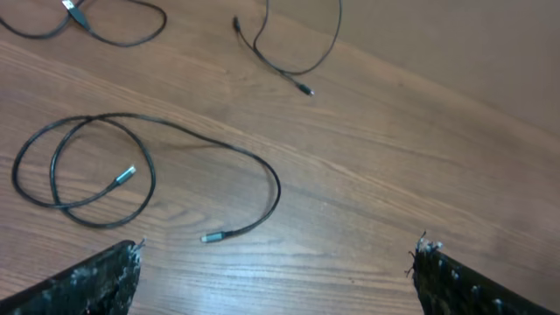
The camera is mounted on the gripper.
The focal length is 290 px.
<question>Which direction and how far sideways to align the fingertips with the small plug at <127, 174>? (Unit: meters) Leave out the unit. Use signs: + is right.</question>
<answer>-0.209</answer>
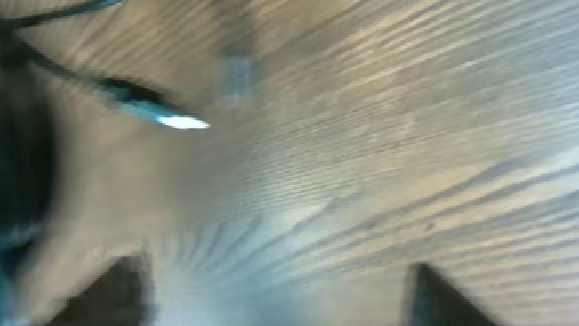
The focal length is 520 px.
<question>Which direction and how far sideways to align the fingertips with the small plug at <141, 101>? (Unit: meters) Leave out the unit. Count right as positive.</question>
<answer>-0.098</answer>
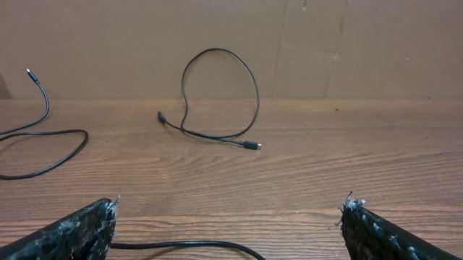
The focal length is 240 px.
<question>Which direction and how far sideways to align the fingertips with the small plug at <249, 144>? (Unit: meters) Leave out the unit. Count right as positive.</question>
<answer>+0.032</answer>
